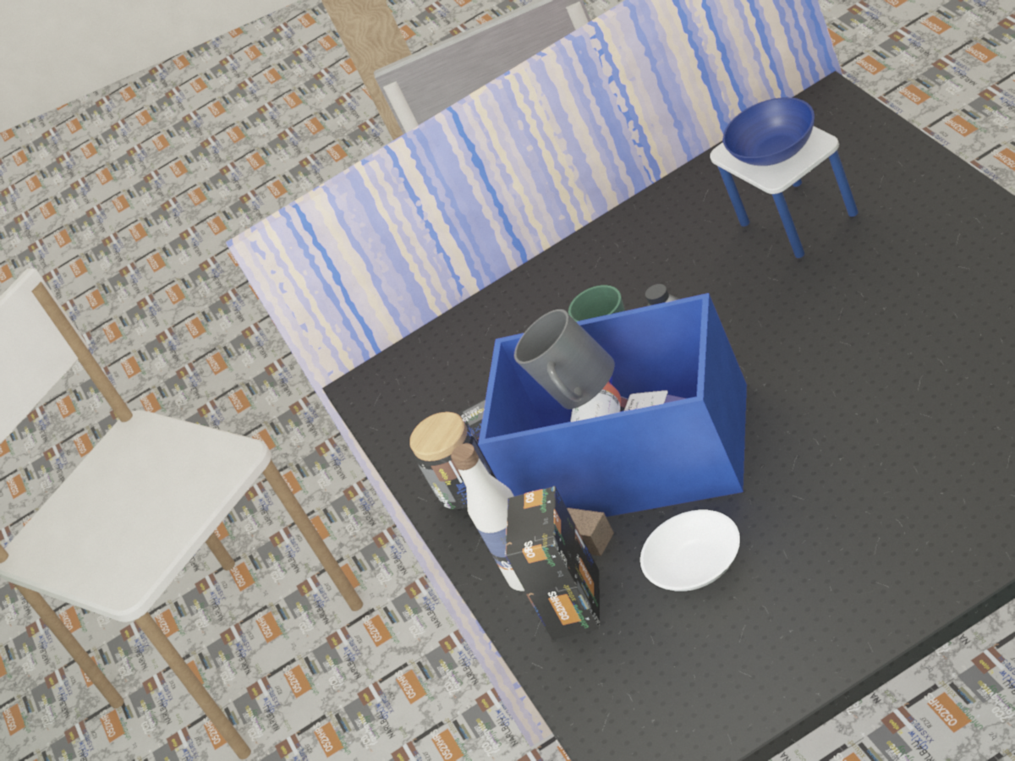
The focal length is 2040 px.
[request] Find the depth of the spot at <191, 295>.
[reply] 17.0 ft
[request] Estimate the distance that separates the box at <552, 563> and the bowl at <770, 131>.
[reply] 2.6 ft
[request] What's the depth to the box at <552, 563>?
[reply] 8.1 ft
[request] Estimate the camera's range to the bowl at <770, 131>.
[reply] 9.6 ft
